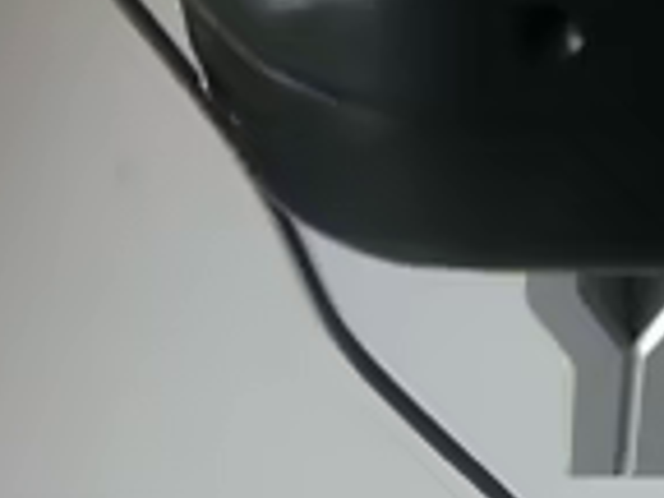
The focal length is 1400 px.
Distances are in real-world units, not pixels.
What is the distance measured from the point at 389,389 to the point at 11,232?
6.16 inches

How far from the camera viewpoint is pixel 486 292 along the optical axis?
0.350 metres

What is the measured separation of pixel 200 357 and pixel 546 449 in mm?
116

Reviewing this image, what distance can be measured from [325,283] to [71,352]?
0.090m

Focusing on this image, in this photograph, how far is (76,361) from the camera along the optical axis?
0.424 m

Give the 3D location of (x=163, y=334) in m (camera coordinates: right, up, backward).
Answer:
(-0.048, -0.025, -0.409)

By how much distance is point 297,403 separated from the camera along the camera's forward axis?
37.4 centimetres

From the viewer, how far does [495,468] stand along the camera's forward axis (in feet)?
1.069

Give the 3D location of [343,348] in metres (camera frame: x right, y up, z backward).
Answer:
(0.003, -0.026, -0.368)

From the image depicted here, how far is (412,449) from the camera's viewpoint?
0.351 m

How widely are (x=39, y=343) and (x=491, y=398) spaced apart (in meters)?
0.162

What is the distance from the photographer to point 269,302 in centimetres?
39.4

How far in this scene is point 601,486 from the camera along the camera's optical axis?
31.0 centimetres

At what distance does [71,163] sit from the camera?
45.4cm

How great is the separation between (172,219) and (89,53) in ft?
0.259

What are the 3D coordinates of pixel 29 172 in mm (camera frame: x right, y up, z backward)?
(-93, 23, -461)

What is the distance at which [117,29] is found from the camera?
0.471 meters
